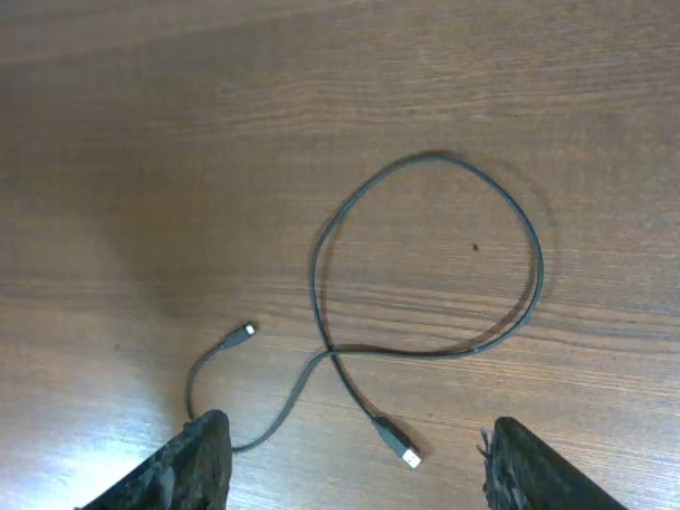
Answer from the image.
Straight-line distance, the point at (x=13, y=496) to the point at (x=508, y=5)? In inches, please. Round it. 28 inches
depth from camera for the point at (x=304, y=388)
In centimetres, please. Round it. 44 centimetres
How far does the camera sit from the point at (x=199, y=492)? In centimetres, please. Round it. 8 centimetres
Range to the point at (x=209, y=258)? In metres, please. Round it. 0.48 metres
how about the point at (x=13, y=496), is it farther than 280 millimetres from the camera Yes
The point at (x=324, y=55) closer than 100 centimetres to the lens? Yes
